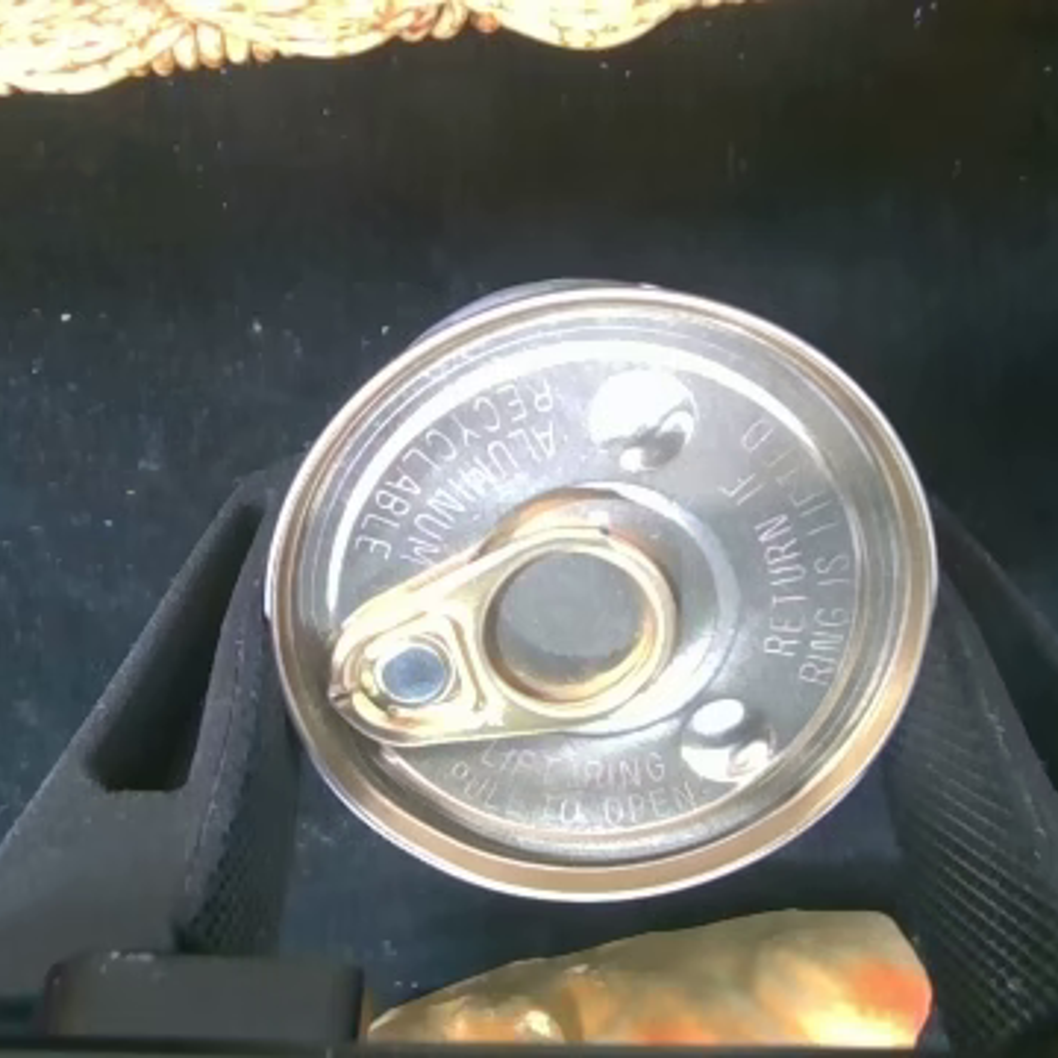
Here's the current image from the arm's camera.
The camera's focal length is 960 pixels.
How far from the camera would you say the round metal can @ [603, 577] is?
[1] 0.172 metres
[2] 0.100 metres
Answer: 2
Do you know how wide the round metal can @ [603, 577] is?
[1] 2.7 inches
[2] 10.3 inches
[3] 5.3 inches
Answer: 1
